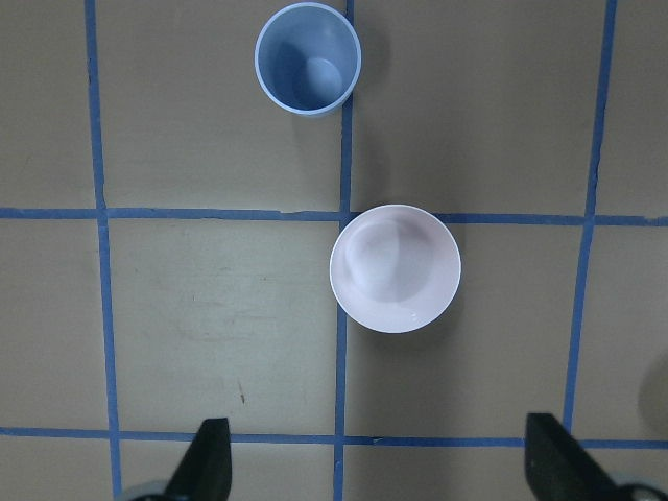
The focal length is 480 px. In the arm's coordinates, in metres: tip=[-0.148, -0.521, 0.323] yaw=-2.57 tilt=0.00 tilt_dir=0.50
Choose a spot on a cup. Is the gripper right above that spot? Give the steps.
Cup: pixel (307, 47)
Spot straight below the gripper: (352, 273)
Gap right in the picture: about -0.037 m
Gap up in the picture: about 0.207 m
Picture right, in the arm's axes = (cos(yaw), sin(yaw)) = (cos(-2.57), sin(-2.57)) = (-0.841, -0.541)
Picture up, in the arm's axes = (-sin(yaw), cos(yaw)) = (0.541, -0.841)
Move = gap right * picture right + gap up * picture up = -0.037 * (-0.841, -0.541) + 0.207 * (0.541, -0.841) = (0.143, -0.154) m
Goal = tip + move = (-0.148, -0.521) + (0.143, -0.154) = (-0.005, -0.675) m
Length of the move = sqrt(0.143^2 + (-0.154)^2) = 0.210 m
Lined up (within 0.02 m)? 0.210 >= 0.02, so no
